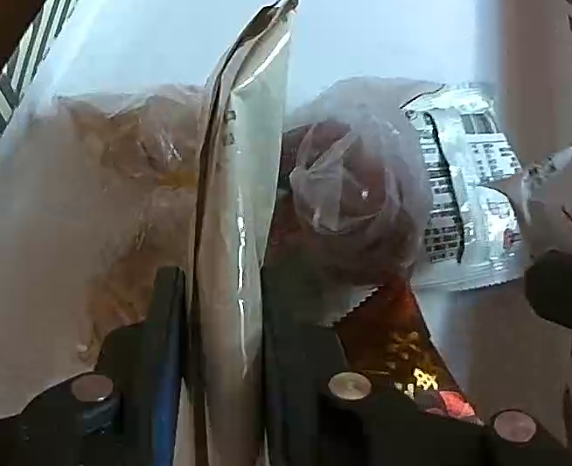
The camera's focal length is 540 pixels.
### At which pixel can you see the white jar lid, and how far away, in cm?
I'd need a view that shows the white jar lid, and this one doesn't.

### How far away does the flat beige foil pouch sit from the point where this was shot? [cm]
Its depth is about 10.1 cm.

